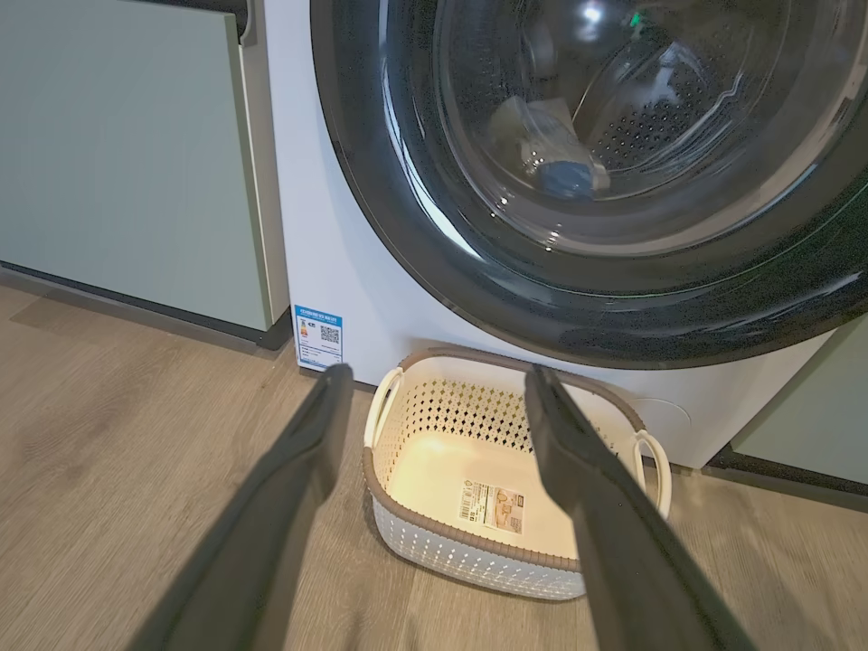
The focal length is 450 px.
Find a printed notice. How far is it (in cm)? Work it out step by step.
Position in the image: (492, 504)
Endpoints: (461, 499), (523, 513)
Size in the image = sqrt((523 - 461)^2 + (513 - 499)^2) = 64 px
True size ≈ 7.7 cm
Distance from the camera = focal length * true size / size in the image = 450 * 7.7 / 64 = 54.1 cm
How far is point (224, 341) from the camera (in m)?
0.728
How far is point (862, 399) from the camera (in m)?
0.469
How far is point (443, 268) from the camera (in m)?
0.446
